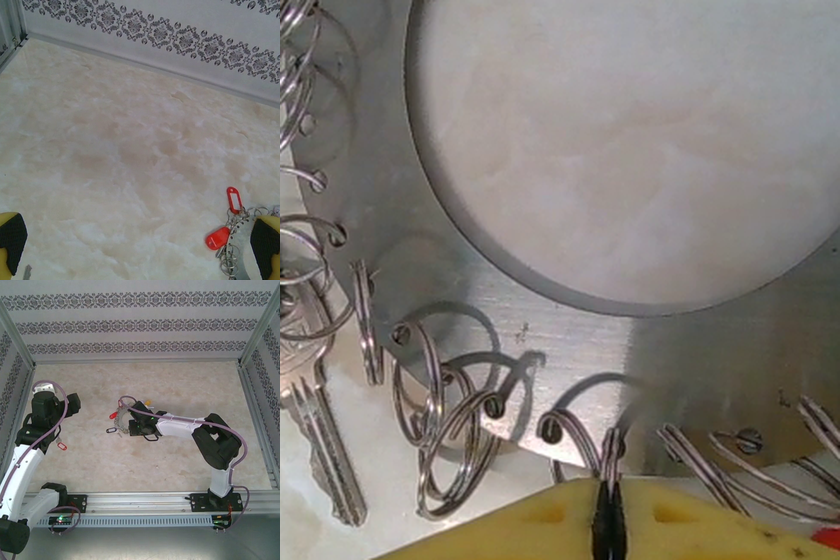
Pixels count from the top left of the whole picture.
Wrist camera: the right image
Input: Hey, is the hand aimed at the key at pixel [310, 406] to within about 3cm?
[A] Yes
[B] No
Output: B
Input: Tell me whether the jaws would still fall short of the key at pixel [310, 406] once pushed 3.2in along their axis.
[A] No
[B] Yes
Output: A
